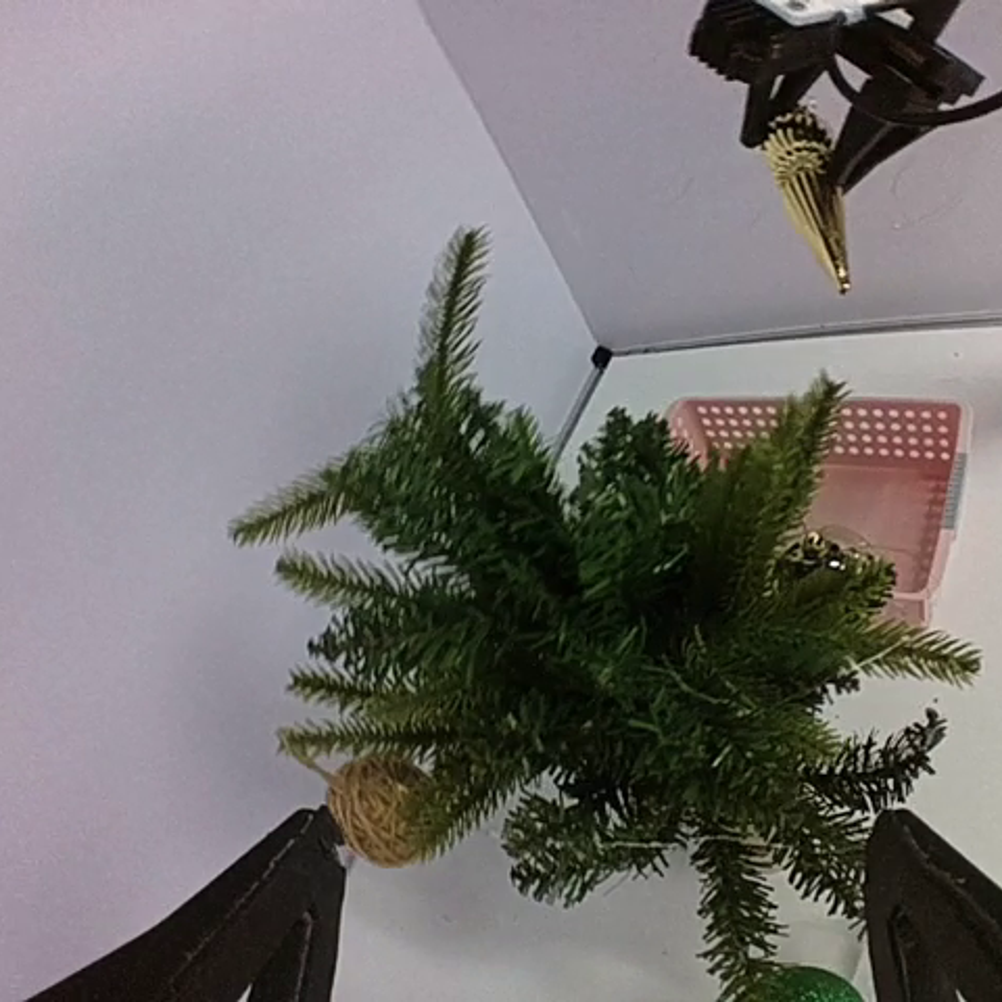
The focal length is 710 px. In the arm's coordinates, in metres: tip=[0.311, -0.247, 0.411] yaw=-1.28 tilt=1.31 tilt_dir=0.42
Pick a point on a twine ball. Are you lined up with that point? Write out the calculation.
Twine ball: at (378, 808)
Spot straight below the gripper: below the picture
Gap right in the picture ~ -0.164 m
Gap up in the picture ~ 0.077 m
Picture right, in the arm's axes = (cos(yaw), sin(yaw)) = (cos(-1.28), sin(-1.28)) = (0.287, -0.958)
Picture up, in the arm's axes = (-sin(yaw), cos(yaw)) = (0.958, 0.287)
Move = gap right * picture right + gap up * picture up = -0.164 * (0.287, -0.958) + 0.077 * (0.958, 0.287) = (0.027, 0.179) m
Goal = tip + move = (0.311, -0.247) + (0.027, 0.179) = (0.338, -0.068) m
Length of the move = sqrt(0.027**2 + 0.179**2) = 0.181 m
Lined up (within 0.02 m)? 0.181 >= 0.02, so no
